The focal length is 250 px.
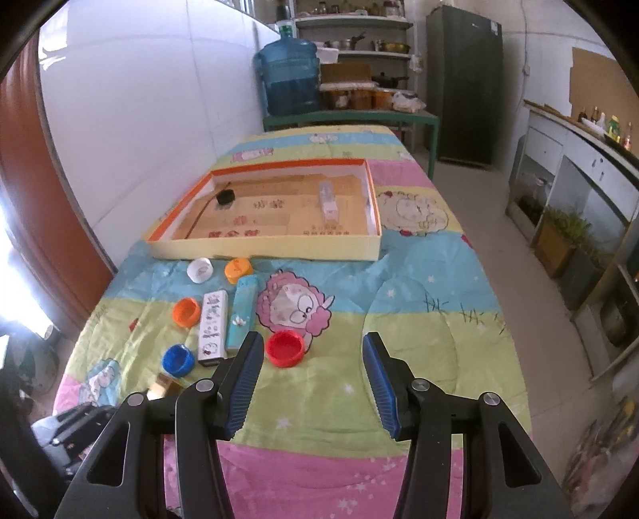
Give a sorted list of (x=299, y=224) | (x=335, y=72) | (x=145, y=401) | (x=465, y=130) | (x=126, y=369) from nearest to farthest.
(x=145, y=401) → (x=126, y=369) → (x=299, y=224) → (x=335, y=72) → (x=465, y=130)

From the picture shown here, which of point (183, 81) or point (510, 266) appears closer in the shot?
point (183, 81)

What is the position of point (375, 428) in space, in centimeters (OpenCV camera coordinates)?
(4.2, 10.8, 14.3)

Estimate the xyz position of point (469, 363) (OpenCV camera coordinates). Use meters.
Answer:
(0.127, 0.074, 0.165)

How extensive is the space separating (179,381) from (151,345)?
2.32 inches

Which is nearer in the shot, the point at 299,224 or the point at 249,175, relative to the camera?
the point at 299,224

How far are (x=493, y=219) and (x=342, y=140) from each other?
3.770 feet

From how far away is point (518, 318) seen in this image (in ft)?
2.367

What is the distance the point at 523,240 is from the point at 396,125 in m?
1.208

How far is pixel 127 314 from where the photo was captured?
229 mm

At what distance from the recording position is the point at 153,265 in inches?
11.22

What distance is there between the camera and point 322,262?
261 mm

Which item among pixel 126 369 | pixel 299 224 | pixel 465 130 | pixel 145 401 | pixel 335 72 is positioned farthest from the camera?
pixel 465 130

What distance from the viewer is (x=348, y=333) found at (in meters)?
0.201

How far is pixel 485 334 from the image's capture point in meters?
0.180

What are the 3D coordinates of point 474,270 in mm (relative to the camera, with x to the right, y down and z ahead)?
(179, -3, 235)

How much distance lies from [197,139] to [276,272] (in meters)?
0.477

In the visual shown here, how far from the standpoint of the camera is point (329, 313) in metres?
0.216

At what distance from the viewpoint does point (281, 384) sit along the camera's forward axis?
6.81 inches

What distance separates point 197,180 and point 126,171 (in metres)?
0.225

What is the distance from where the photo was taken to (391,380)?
0.260 ft

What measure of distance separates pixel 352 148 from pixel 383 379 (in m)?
0.562
